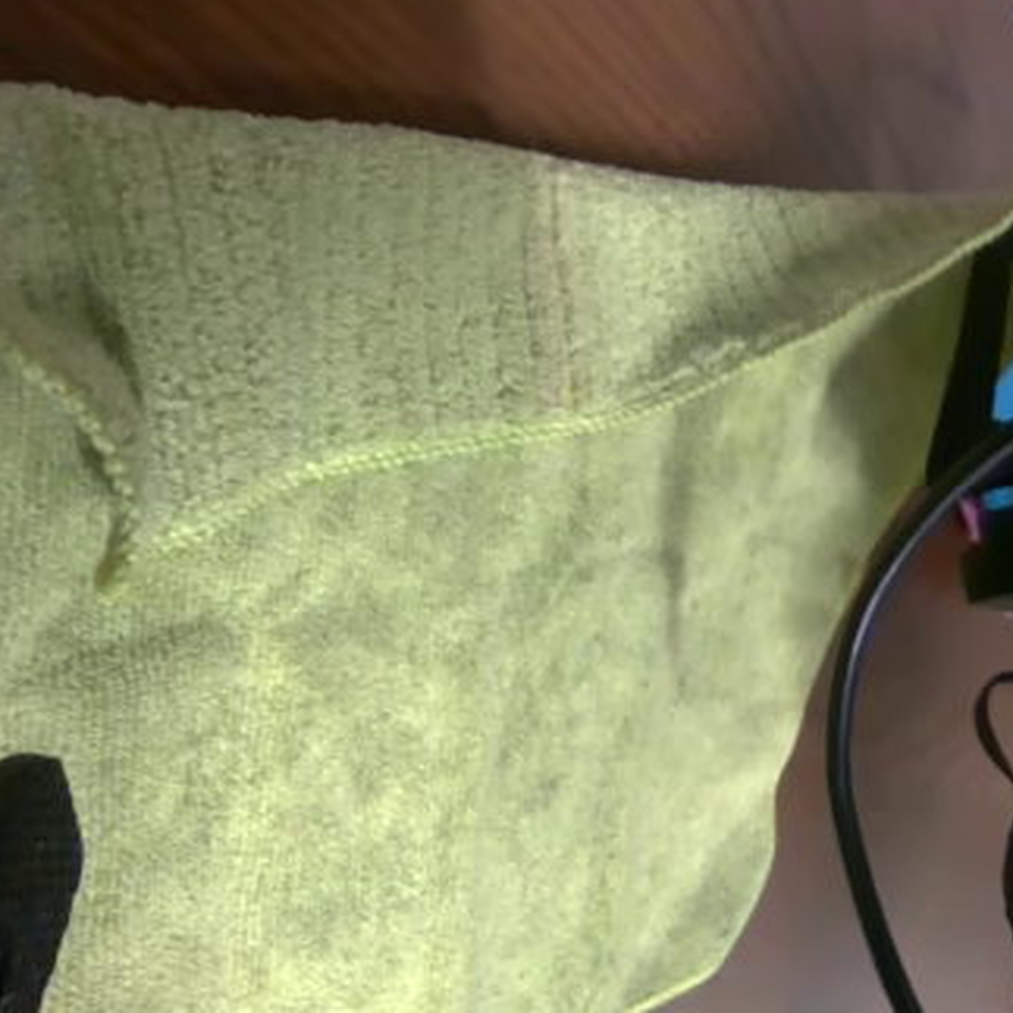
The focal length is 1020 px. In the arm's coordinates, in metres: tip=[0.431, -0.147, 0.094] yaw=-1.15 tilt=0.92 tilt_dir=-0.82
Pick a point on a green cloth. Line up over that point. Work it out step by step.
Green cloth: pixel (346, 446)
Where the gripper would land: (13, 578)
Gap right in the image ~ 0.058 m
Gap up in the image ~ 0.015 m
Image right, in the arm's axes = (cos(yaw), sin(yaw)) = (cos(-1.15), sin(-1.15)) = (0.408, -0.913)
Image up, in the arm's axes = (-sin(yaw), cos(yaw)) = (0.913, 0.408)
Move = gap right * image right + gap up * image up = 0.058 * (0.408, -0.913) + 0.015 * (0.913, 0.408) = (0.037, -0.047) m
New position = tip + move = (0.431, -0.147) + (0.037, -0.047) = (0.468, -0.194) m
Distance to move = sqrt(0.037**2 + (-0.047)**2) = 0.060 m
Already lined up (within 0.02 m)? 0.060 >= 0.02, so no
